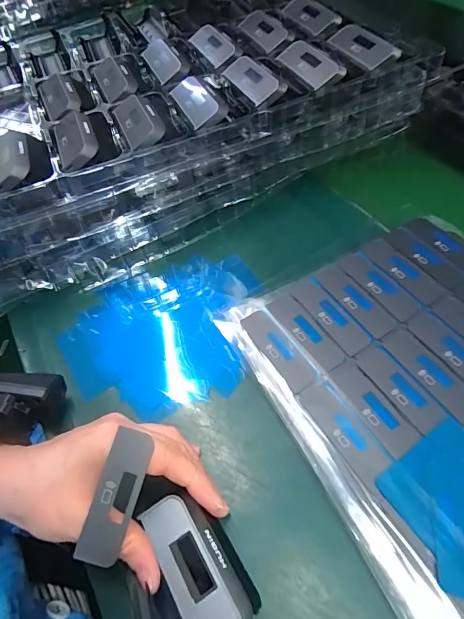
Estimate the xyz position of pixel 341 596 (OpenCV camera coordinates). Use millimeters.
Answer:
(61, 163, 246)

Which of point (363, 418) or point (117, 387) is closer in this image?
point (363, 418)

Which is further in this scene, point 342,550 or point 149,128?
point 149,128

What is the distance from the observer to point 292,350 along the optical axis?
1.024 ft

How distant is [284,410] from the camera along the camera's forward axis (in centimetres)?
29.1

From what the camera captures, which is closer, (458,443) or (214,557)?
(214,557)

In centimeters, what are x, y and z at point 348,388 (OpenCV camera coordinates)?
(8.2, 5.5, 29.8)

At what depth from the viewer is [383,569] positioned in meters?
0.246

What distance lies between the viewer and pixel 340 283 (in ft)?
1.122

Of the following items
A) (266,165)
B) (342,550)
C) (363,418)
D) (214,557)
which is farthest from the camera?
(266,165)

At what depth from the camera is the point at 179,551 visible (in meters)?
0.231

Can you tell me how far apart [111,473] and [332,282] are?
0.745ft

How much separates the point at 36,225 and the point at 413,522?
1.137 ft

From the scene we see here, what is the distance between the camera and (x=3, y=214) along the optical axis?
301mm

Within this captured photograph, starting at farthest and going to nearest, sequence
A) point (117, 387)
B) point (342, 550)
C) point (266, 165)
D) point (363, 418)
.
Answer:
1. point (266, 165)
2. point (117, 387)
3. point (363, 418)
4. point (342, 550)

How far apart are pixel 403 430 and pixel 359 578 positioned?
9.1 cm

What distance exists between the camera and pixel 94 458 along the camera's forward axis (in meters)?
0.226

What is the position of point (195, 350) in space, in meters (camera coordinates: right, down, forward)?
(-0.032, 0.032, 0.324)

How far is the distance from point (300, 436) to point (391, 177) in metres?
0.324

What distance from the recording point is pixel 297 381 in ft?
0.985

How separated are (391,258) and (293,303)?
99mm

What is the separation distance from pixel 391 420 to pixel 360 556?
0.084m

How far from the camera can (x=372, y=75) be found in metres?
0.359
